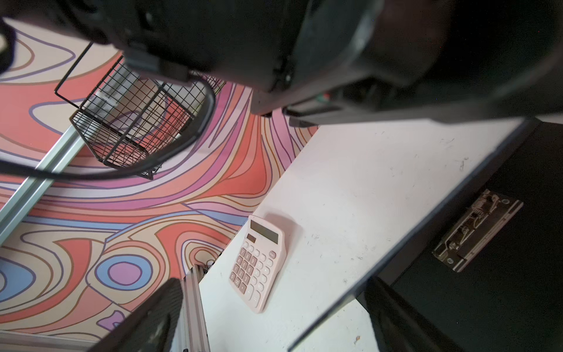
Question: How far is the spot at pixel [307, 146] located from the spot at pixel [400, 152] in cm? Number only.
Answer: 22.2

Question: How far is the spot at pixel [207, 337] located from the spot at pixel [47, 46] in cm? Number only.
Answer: 56.3

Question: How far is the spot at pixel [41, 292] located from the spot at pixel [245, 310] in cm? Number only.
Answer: 44.2

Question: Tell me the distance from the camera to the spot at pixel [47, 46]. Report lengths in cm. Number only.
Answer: 32.1

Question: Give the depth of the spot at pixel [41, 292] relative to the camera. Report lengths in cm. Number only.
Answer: 41.9

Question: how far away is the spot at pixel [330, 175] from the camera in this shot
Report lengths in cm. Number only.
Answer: 41.4

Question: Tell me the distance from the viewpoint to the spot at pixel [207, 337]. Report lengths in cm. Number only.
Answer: 40.0

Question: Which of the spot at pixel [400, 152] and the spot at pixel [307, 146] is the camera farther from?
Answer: spot at pixel [307, 146]

